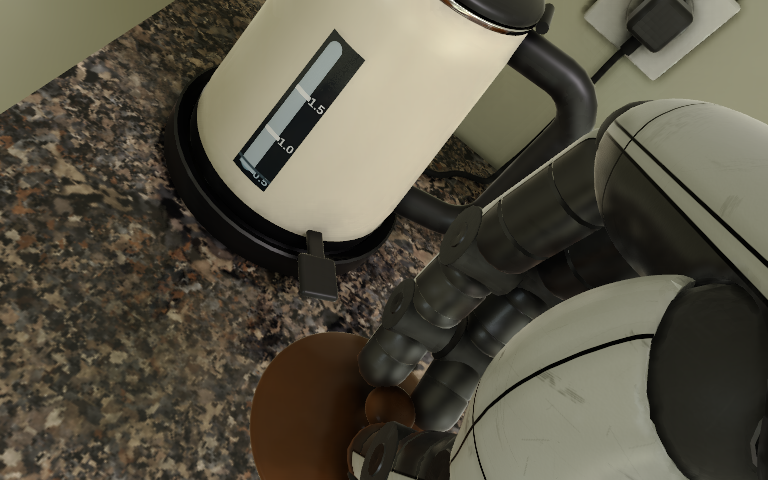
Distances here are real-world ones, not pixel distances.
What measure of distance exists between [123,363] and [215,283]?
78 millimetres

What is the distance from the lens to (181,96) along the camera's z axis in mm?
446

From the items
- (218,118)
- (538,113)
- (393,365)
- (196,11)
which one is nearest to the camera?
(393,365)

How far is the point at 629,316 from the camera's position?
102 millimetres

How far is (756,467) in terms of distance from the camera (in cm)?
9.0

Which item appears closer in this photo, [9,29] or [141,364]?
[141,364]

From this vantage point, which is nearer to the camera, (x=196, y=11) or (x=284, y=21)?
(x=284, y=21)

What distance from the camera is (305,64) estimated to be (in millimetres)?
355

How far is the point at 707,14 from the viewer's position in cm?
51.4

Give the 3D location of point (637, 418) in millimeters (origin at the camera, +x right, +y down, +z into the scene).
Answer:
(37, 26, 97)

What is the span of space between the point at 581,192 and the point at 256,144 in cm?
25.5

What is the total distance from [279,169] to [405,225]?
175 mm

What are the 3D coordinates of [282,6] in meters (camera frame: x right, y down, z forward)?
(-0.057, -0.131, 0.366)

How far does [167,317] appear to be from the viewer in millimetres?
380

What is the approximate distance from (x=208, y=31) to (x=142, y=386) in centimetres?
30.7

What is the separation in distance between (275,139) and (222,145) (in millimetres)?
44

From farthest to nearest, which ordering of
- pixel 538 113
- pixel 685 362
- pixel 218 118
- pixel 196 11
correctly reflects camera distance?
pixel 538 113, pixel 196 11, pixel 218 118, pixel 685 362

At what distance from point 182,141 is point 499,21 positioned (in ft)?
0.720

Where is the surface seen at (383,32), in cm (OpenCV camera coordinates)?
(0.0, -10.5, 33.0)

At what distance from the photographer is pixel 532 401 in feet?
0.362

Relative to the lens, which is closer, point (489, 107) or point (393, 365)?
point (393, 365)

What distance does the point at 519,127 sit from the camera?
63.5cm

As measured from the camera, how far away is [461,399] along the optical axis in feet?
0.779
